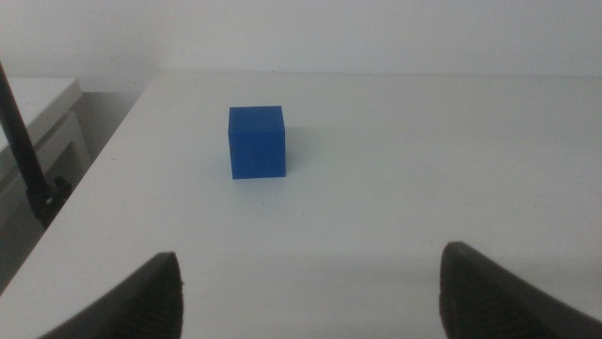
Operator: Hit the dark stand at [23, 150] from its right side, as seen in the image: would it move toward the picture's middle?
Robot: no
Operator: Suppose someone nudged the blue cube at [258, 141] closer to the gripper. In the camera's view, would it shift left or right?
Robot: right
